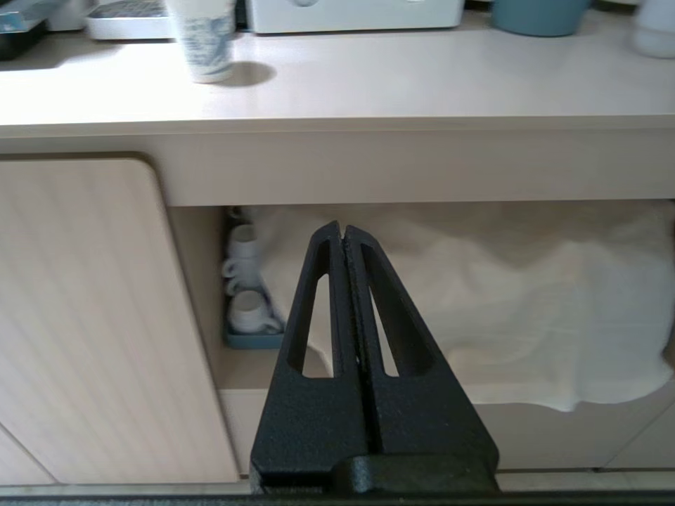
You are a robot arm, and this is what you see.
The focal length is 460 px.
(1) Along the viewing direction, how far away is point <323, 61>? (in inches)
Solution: About 21.2 in
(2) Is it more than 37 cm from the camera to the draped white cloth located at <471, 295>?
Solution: Yes
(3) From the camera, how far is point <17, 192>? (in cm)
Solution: About 45.1 cm
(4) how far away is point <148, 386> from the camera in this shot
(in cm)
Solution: About 71.0 cm
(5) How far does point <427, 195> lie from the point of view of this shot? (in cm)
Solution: About 50.5 cm
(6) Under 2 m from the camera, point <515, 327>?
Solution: Yes
